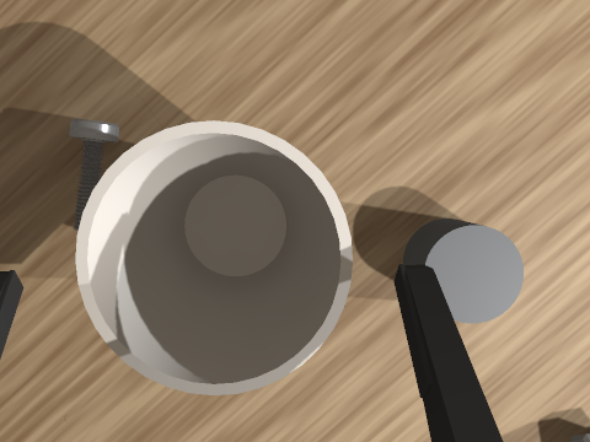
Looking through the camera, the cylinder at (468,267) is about 21.0 centimeters away.
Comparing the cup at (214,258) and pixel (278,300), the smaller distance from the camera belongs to pixel (278,300).
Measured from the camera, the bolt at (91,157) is 21.8 centimeters away.
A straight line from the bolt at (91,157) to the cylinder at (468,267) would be 15.2 centimeters long.
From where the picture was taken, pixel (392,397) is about 24.5 centimeters away.
